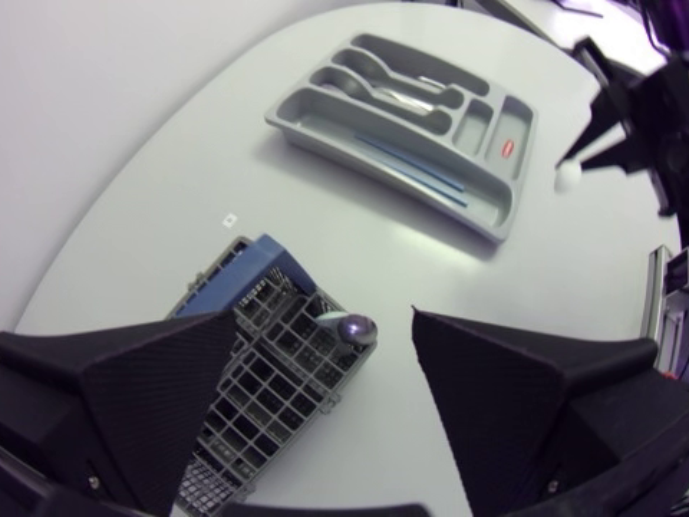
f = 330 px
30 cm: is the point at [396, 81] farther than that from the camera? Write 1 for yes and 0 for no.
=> 1
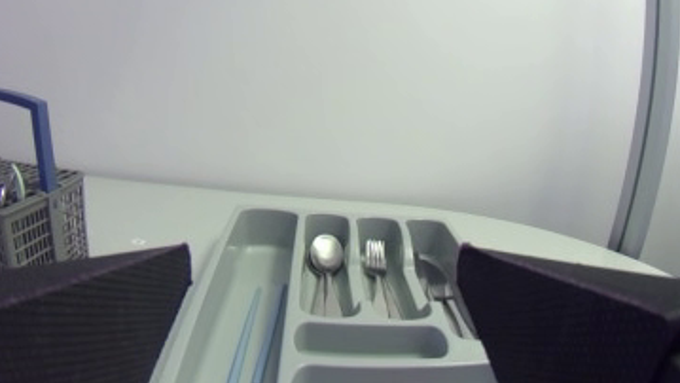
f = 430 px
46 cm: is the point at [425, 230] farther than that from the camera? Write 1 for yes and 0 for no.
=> 1
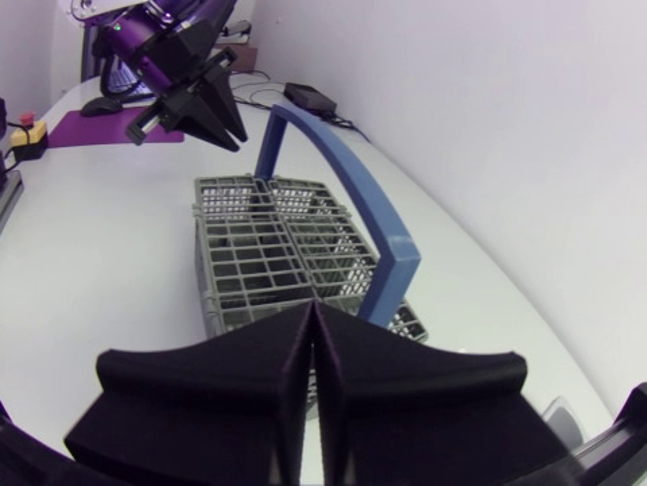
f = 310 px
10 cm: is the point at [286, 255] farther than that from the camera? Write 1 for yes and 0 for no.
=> 1
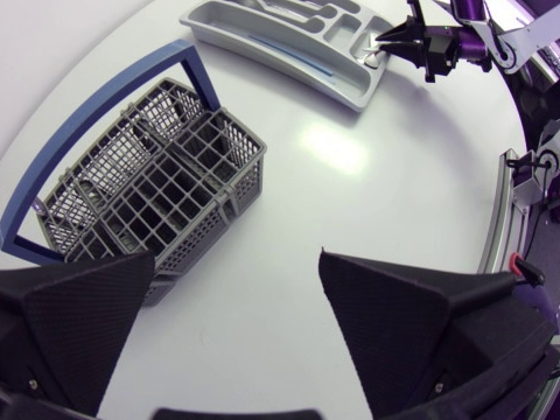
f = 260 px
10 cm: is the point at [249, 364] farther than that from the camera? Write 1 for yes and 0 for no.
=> 1
